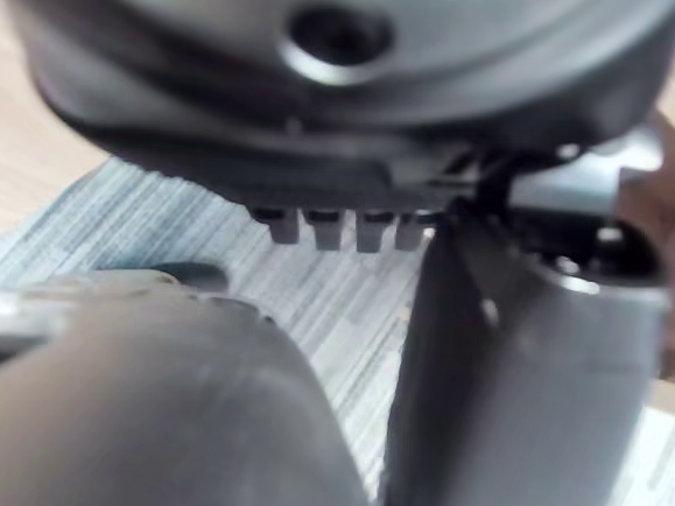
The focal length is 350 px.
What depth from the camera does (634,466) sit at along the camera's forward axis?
705mm

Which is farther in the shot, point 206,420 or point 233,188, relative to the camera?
point 206,420

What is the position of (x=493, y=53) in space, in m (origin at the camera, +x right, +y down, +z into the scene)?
(0.018, -0.023, 0.040)

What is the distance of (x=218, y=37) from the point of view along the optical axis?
0.042 meters

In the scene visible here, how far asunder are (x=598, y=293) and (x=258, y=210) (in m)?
0.073

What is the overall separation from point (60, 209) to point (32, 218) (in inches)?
1.44

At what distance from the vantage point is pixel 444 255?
56mm

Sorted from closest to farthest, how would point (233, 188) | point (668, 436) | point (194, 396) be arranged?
point (233, 188), point (194, 396), point (668, 436)

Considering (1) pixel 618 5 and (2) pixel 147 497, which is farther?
(2) pixel 147 497

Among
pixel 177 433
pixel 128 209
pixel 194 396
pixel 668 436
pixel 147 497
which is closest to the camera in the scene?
pixel 147 497

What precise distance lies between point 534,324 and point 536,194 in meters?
0.020

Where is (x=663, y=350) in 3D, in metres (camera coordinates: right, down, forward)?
(0.563, 0.168, 0.552)

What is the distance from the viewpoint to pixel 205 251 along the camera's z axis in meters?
0.560

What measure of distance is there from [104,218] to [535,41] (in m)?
0.615

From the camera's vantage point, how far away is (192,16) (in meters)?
0.041

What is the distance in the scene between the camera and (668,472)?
28.21 inches

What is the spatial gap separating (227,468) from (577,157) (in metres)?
0.129

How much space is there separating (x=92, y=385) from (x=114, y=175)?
1.689 ft

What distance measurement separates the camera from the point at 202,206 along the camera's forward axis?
563 mm

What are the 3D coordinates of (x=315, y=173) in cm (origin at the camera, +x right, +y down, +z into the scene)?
(-0.3, -1.2, 5.4)

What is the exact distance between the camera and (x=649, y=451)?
2.344 ft

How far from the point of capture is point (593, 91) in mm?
42

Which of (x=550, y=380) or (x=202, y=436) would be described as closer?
(x=550, y=380)
